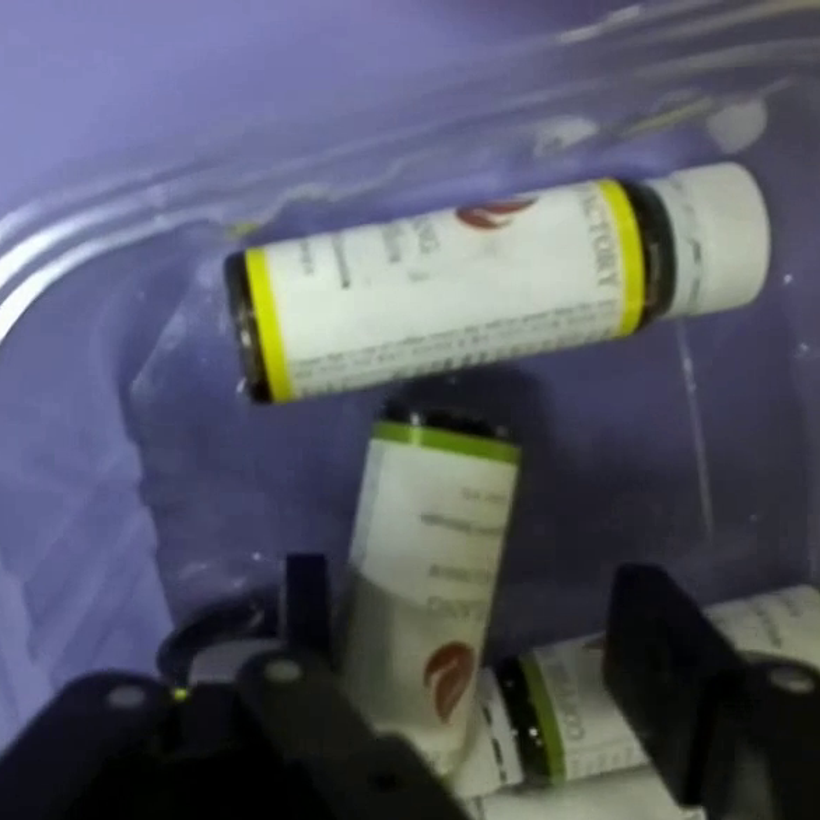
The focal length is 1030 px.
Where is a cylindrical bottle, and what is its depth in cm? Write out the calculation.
Position in the image: (532, 274)
Edges: (237, 331), (769, 227)
Apparent size = √((769 − 237)² + (331 − 227)²) = 542 px
True size ≈ 7.8 cm
Distance = focal length × true size / apparent size = 1030 × 7.8 / 542 = 14.8 cm
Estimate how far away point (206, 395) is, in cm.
17.3
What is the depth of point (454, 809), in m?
0.093
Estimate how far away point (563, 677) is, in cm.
17.7
